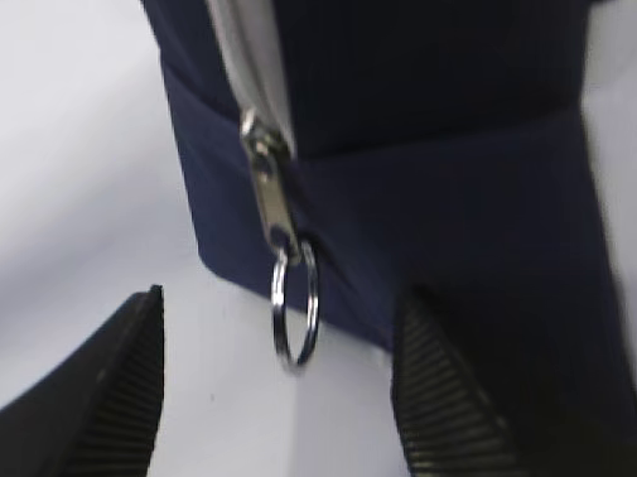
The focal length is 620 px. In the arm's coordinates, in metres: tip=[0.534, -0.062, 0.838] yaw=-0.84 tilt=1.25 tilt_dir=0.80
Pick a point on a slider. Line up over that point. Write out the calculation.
Slider: pixel (273, 192)
Going straight down, the gripper lands at: (325, 471)
Error right in the picture ~ 0.003 m
Error up in the picture ~ 0.023 m
Picture right, in the arm's axes = (cos(yaw), sin(yaw)) = (cos(-0.84), sin(-0.84)) = (0.667, -0.745)
Picture up, in the arm's axes = (-sin(yaw), cos(yaw)) = (0.745, 0.667)
Move = error right * picture right + error up * picture up = 0.003 * (0.667, -0.745) + 0.023 * (0.745, 0.667) = (0.019, 0.013) m
New position = tip + move = (0.534, -0.062) + (0.019, 0.013) = (0.553, -0.049) m
Length of the move = sqrt(0.019**2 + 0.013**2) = 0.023 m
Lined up to begin with (within 0.02 m)? 0.023 >= 0.02, so no
